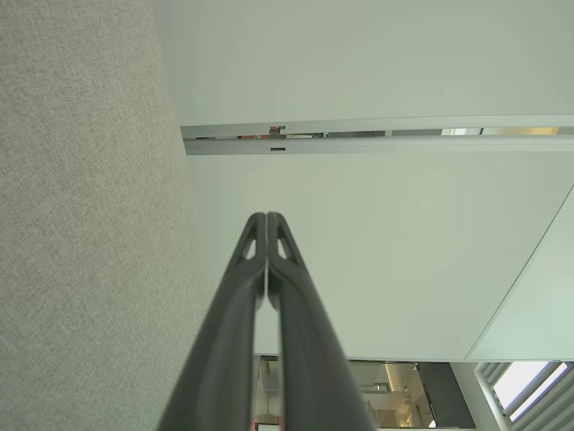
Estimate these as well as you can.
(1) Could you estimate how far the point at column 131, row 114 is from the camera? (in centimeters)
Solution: Roughly 24.4 centimeters.
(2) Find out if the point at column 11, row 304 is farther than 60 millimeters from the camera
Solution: Yes.
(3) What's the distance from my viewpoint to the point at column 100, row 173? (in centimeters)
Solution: Roughly 20.2 centimeters.
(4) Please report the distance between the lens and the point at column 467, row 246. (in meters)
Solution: Roughly 0.870 meters.
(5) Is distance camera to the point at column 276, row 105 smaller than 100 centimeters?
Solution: Yes.
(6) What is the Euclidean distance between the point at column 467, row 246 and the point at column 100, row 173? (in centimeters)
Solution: Roughly 94.0 centimeters.
